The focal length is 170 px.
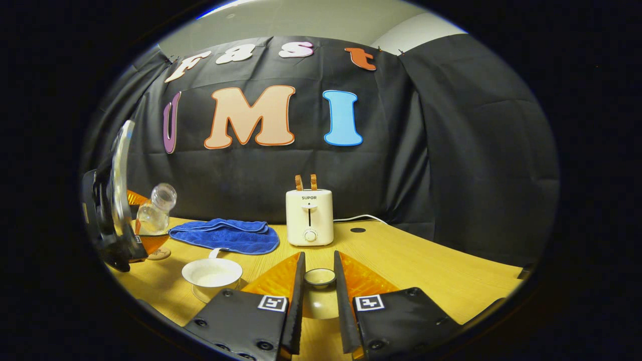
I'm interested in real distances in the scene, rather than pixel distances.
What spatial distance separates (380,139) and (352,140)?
0.446ft

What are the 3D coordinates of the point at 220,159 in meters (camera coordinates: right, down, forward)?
(-0.440, -0.126, 0.606)

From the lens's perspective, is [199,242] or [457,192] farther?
[457,192]

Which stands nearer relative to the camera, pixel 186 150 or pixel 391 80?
pixel 186 150

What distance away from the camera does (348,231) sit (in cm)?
59.9

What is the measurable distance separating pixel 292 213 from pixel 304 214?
37 mm

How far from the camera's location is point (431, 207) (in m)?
0.631

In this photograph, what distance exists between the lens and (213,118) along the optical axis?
567mm

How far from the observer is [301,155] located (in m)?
0.679

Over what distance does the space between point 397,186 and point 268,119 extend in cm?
67.7

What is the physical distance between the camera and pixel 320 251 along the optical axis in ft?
1.367

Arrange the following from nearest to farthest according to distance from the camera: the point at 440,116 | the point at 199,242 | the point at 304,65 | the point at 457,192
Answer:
the point at 199,242
the point at 457,192
the point at 440,116
the point at 304,65

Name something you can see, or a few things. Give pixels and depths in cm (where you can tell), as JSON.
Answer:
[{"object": "blue cloth", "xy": [225, 235], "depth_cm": 44.1}, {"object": "teacup lid", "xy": [319, 277]}, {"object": "coaster", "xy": [159, 253]}, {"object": "toaster", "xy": [309, 217], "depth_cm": 44.2}, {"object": "wooden table", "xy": [411, 265], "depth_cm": 27.4}]

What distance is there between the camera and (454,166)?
510 mm

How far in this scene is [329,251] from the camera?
0.415 metres

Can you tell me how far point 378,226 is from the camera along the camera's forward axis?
25.29 inches

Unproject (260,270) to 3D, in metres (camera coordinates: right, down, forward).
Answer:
(-0.133, 0.214, 0.292)

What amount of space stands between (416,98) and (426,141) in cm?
33.0
